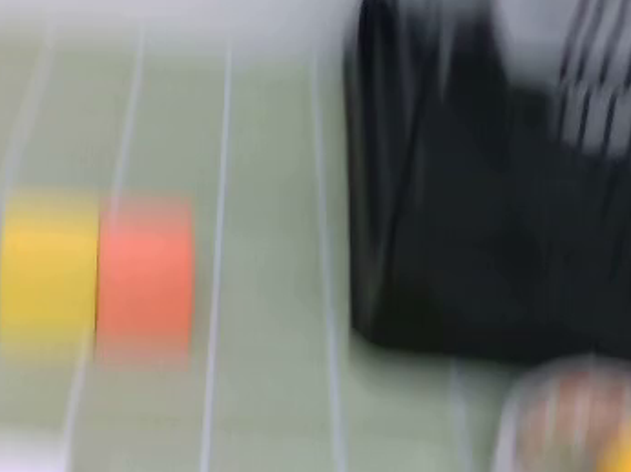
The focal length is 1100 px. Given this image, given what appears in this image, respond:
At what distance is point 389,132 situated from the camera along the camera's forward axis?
0.532 meters

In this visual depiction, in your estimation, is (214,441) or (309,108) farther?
(309,108)

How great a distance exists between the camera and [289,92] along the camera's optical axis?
0.643 meters

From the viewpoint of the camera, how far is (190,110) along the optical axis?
0.610 m

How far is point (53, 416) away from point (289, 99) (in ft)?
0.916

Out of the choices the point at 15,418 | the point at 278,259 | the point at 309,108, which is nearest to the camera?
the point at 15,418

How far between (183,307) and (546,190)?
0.201 m

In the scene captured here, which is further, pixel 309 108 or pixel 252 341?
pixel 309 108

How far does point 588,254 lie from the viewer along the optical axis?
500 millimetres

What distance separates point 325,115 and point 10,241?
0.239 meters

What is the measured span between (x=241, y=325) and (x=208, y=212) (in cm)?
8.4

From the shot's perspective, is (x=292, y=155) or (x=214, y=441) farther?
(x=292, y=155)

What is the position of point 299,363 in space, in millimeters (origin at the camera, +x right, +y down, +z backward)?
(-6, 52, -448)

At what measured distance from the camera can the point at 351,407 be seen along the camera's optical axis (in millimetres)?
430

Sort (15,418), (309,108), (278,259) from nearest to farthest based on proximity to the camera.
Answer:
(15,418) < (278,259) < (309,108)

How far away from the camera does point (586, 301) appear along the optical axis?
450 millimetres

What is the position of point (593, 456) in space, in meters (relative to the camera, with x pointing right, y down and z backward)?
(0.108, 0.086, -0.422)

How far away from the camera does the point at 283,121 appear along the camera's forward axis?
613 mm

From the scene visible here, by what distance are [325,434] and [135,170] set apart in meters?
0.197

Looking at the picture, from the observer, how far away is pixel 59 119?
0.584 m

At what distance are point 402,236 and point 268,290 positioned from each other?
7.3 cm

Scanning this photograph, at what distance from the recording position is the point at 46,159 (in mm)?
551

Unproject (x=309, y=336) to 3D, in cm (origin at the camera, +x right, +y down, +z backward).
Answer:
(-0.3, 4.2, -46.3)
